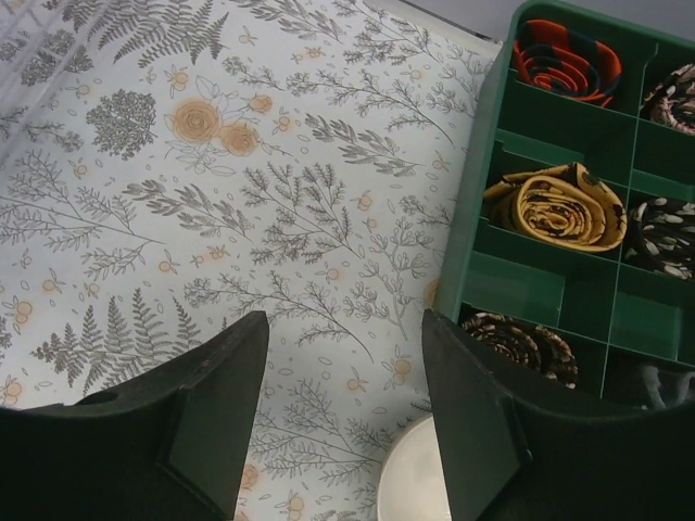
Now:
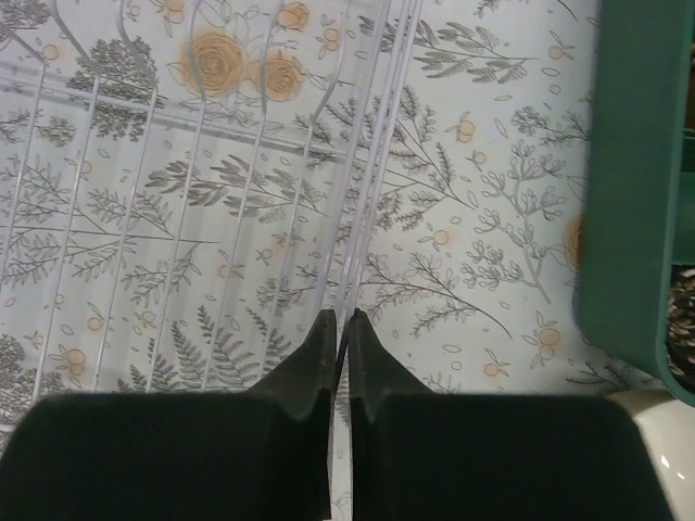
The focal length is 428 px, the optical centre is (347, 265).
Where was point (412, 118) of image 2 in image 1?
[328, 186]
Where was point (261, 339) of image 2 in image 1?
[177, 323]
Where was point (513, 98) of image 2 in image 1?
[402, 188]
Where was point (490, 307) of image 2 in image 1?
[360, 334]
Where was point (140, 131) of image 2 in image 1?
[131, 154]
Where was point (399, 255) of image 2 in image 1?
[298, 281]
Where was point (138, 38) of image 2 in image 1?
[149, 94]
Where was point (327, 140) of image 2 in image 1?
[264, 189]
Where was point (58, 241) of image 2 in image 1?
[42, 217]
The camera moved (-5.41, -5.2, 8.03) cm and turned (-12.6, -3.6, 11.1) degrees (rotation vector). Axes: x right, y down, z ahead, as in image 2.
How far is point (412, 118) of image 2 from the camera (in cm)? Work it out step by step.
Same point in image 1: (328, 186)
Lens distortion: small
With the camera's turn undone = (328, 186) rotated by (12.6, 3.6, -11.1) degrees = (329, 87)
Disparity in x = 329 − 412 = -83 px
Pixels from centre = 329 − 347 = -18 px
Depth = (focal length × move right − pixels from centre × move ahead) / disparity = (428 × (-5.41) − (-18) × 8.03) / (-83) = (-2315.48 − (-144.54)) / (-83) = -2170.94 / (-83) = 26.2 cm
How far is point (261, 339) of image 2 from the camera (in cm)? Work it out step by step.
Same point in image 1: (177, 323)
Lens distortion: small
With the camera's turn undone = (177, 323) rotated by (12.6, 3.6, -11.1) degrees = (214, 257)
Disparity in y = 257 − 339 = -82 px
Pixels from centre = 257 − 265 = -8 px
Depth = (focal length × move down − pixels from centre × move ahead) / disparity = (428 × (-5.2) − (-8) × 8.03) / (-82) = (-2225.6 − (-64.24)) / (-82) = -2161.36 / (-82) = 26.4 cm
